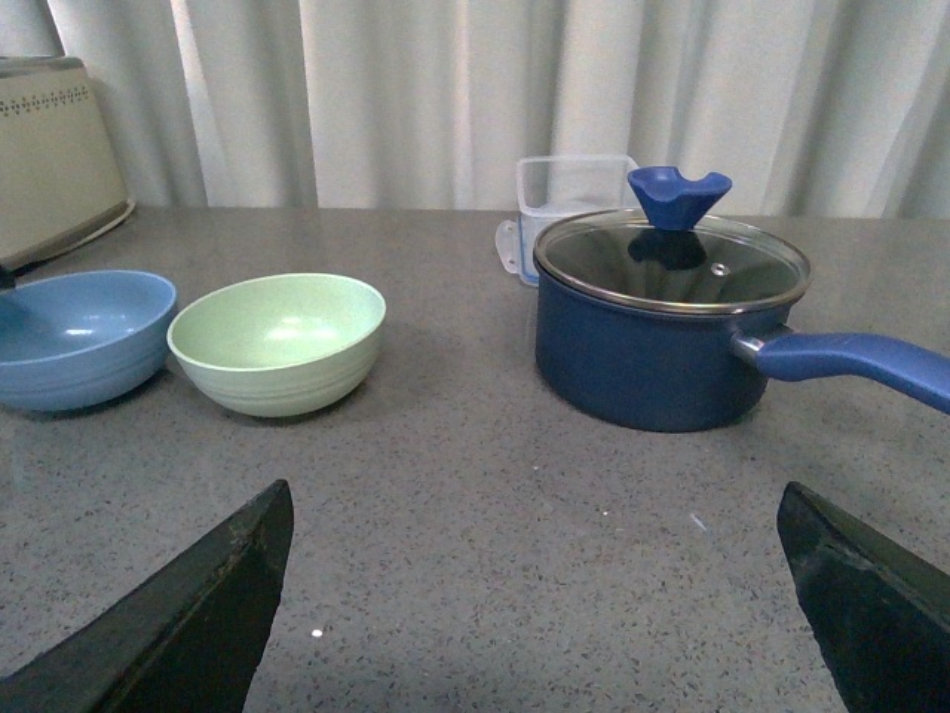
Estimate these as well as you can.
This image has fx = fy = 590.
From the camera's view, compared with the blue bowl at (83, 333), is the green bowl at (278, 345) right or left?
Right.
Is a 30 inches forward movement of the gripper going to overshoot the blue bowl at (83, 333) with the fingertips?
Yep.
